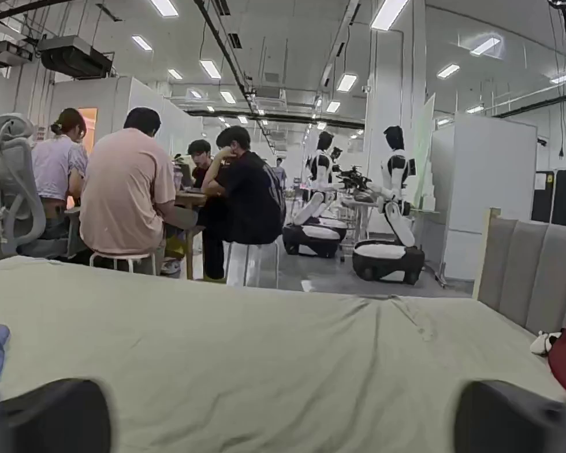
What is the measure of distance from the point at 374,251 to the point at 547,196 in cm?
295.8

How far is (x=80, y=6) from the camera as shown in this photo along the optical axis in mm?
5350

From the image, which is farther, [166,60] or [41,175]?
[166,60]

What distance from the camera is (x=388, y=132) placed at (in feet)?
10.26

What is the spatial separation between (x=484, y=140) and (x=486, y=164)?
0.24 meters

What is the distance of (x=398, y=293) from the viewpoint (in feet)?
8.99

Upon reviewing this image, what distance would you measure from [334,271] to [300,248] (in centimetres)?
77.1

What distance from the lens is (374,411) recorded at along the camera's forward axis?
516 mm

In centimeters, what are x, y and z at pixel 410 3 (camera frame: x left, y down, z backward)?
(-255.2, -447.5, -530.5)

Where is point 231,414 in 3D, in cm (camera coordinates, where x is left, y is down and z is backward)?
(8.7, 31.3, -48.7)

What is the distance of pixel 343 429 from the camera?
47.0cm

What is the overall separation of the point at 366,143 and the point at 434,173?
2617 millimetres

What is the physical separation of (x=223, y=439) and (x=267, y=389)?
0.16 m

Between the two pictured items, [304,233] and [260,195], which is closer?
[260,195]

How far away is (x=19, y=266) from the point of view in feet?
3.36

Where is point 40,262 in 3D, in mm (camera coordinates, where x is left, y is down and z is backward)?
(996, 149, -1112)

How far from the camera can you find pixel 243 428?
0.46m

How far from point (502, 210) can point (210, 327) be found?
3285 millimetres

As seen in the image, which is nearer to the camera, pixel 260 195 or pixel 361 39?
pixel 260 195

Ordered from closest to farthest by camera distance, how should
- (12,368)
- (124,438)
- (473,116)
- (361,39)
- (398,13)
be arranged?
(124,438), (12,368), (473,116), (398,13), (361,39)

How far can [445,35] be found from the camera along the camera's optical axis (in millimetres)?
5880

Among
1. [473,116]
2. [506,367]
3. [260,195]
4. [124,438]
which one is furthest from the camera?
[473,116]

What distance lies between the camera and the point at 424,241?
3.69 meters
